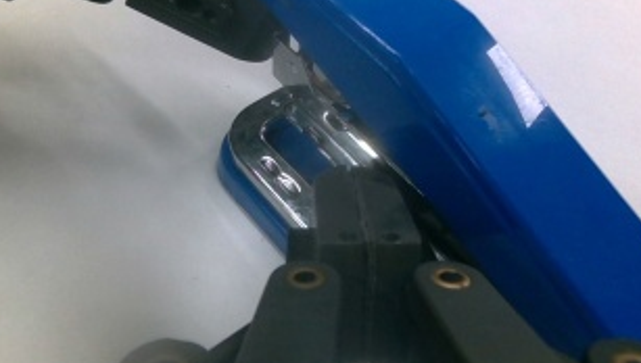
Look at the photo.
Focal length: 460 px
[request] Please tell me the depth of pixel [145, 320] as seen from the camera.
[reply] approximately 10.9 cm
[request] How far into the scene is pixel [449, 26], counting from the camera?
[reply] approximately 8.1 cm
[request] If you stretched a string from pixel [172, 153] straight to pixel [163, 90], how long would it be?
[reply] approximately 2.9 cm
